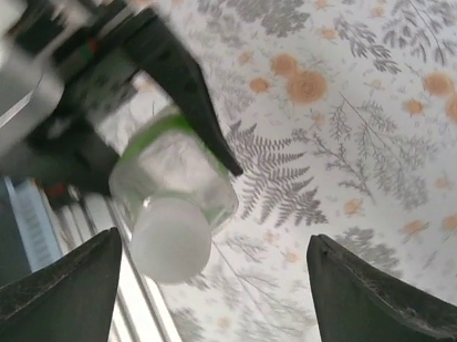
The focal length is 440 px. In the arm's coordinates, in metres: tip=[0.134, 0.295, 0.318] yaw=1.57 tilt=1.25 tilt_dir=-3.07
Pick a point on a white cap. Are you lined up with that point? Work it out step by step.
White cap: pixel (170, 238)
Where the gripper would land if lowered straight down: (283, 318)
Error right in the picture ≈ -0.021 m
Error up in the picture ≈ 0.007 m
Picture right, in the arm's axes = (cos(yaw), sin(yaw)) = (cos(1.57), sin(1.57)) = (0.001, 1.000)
Picture up, in the arm's axes = (-sin(yaw), cos(yaw)) = (-1.000, 0.001)
Move = error right · picture right + error up · picture up = -0.021 · (0.001, 1.000) + 0.007 · (-1.000, 0.001) = (-0.007, -0.021) m
Goal = tip + move = (0.134, 0.295) + (-0.007, -0.021) = (0.127, 0.274) m
Distance to move = √((-0.007)² + (-0.021)²) = 0.022 m
Lined up (within 0.02 m)? 0.022 ≥ 0.02, so no
